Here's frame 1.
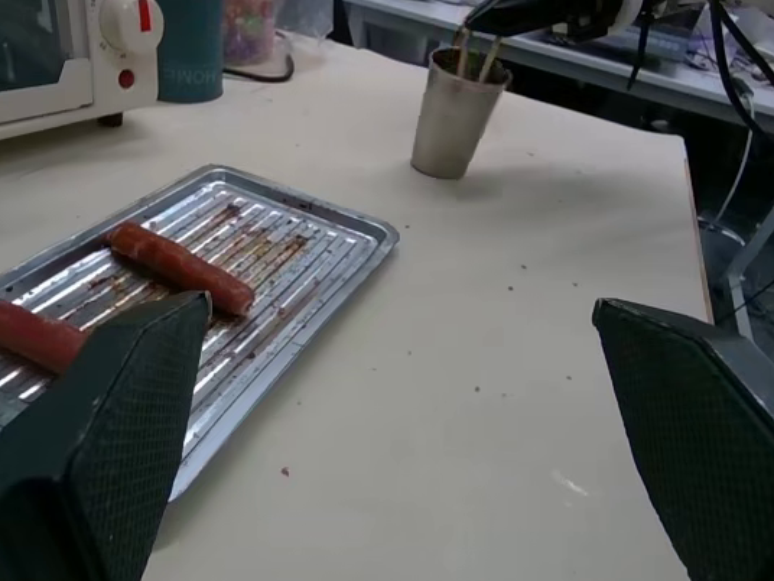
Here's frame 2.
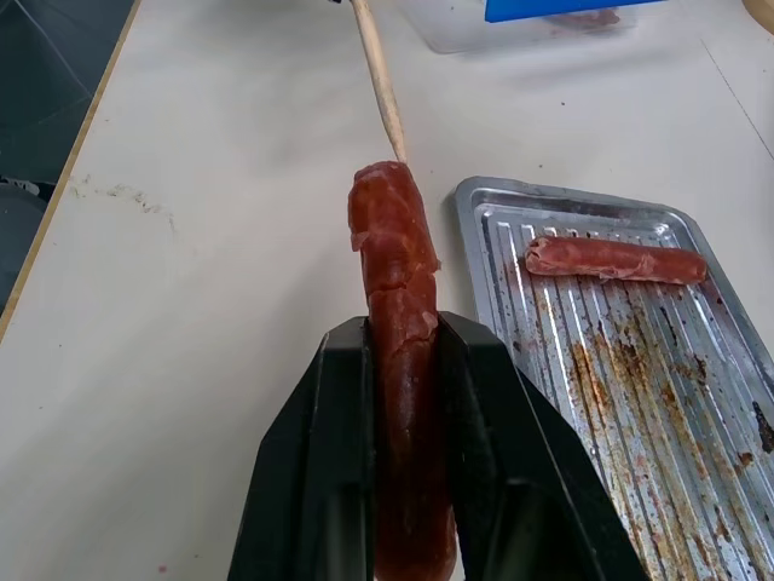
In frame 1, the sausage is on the left.
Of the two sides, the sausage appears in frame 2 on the right.
